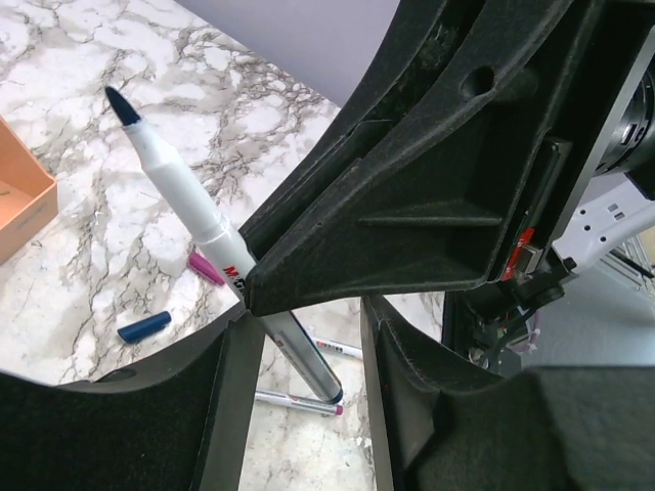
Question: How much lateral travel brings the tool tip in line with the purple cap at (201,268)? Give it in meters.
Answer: Left by 0.116 meters

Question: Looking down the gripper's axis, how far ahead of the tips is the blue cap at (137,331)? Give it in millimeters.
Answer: 77 millimeters

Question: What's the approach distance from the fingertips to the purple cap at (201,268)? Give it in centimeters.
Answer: 15.3 centimeters

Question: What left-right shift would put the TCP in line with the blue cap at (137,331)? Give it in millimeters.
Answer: Left by 150 millimeters

